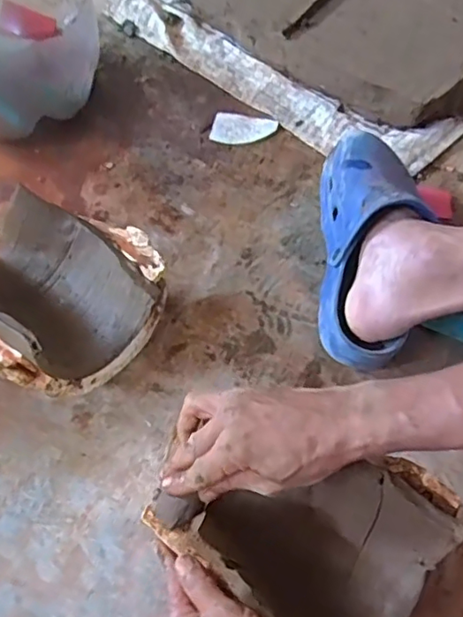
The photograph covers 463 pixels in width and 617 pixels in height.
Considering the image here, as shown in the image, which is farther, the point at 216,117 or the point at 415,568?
the point at 216,117

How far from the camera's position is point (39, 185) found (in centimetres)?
69.8

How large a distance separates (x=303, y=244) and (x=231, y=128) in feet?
0.644

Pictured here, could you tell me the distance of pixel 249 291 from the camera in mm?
629

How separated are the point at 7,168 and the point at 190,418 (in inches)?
17.40

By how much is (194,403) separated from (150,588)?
17.6 cm

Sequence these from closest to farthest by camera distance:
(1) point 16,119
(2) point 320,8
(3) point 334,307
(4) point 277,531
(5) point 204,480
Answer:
(5) point 204,480 → (4) point 277,531 → (3) point 334,307 → (1) point 16,119 → (2) point 320,8

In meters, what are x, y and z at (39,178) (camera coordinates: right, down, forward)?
(-0.238, -0.158, 0.702)

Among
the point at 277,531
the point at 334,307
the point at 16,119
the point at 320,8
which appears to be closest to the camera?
the point at 277,531

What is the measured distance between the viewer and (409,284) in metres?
0.519

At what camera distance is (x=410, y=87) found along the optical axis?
714 mm

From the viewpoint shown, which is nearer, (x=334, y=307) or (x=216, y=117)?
(x=334, y=307)

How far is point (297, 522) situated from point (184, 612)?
0.124m

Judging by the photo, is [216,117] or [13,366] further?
[216,117]

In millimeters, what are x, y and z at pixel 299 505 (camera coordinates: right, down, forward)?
(57, 168, 466)

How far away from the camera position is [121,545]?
0.485 m

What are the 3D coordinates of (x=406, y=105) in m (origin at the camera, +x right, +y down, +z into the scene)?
(0.210, -0.242, 0.723)

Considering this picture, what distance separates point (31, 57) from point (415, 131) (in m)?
0.469

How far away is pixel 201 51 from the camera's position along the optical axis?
2.738 feet

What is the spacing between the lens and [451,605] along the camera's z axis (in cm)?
46.9

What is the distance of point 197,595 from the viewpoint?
38.3cm

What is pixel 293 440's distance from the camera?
1.255 ft

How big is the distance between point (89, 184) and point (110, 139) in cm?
7.5
